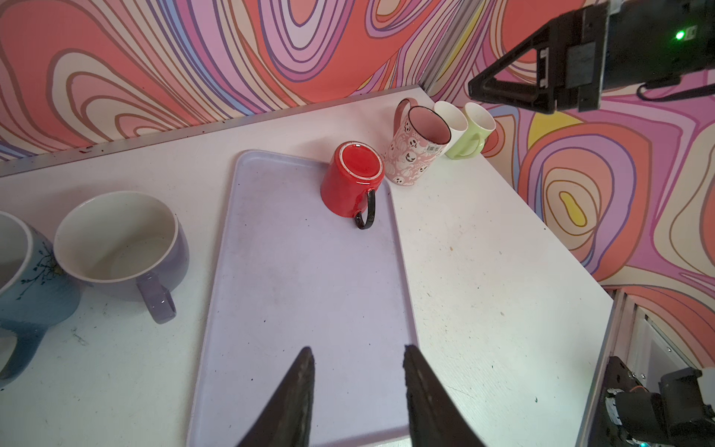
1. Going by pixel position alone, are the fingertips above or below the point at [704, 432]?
Above.
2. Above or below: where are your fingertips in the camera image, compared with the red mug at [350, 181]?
Below.
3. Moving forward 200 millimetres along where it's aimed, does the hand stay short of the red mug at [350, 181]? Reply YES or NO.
YES.
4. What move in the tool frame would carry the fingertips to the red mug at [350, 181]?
9 millimetres to the left / 28 millimetres down / 282 millimetres forward.
